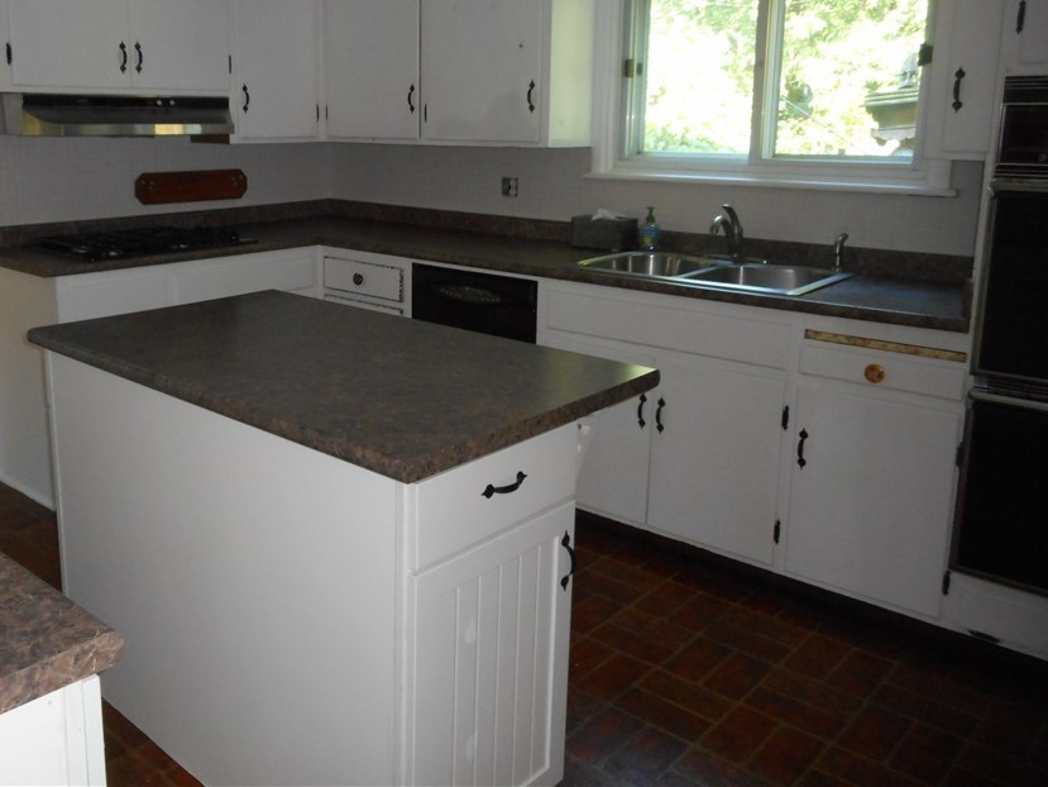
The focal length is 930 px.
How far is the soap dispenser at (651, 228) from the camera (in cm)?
359.6
